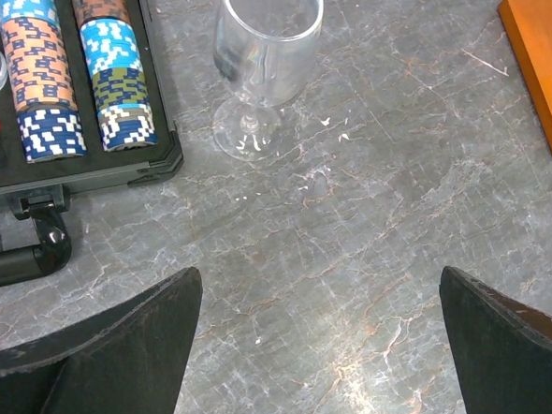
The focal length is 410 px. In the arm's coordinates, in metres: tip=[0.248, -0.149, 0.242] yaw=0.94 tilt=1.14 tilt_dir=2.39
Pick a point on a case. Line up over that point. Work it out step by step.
Case: pixel (14, 184)
Where the gripper would land: (260, 307)
Error right in the picture ≈ -0.184 m
Error up in the picture ≈ 0.082 m
Picture right, in the arm's axes = (cos(yaw), sin(yaw)) = (cos(0.94), sin(0.94)) = (0.590, 0.808)
Picture up, in the arm's axes = (-sin(yaw), cos(yaw)) = (-0.808, 0.590)
Move = error right · picture right + error up · picture up = -0.184 · (0.590, 0.808) + 0.082 · (-0.808, 0.590) = (-0.175, -0.100) m
Goal = tip + move = (0.248, -0.149) + (-0.175, -0.100) = (0.073, -0.249) m
Length of the move = √((-0.175)² + (-0.100)²) = 0.202 m
Lined up before the move (within 0.02 m)? 0.202 ≥ 0.02, so no
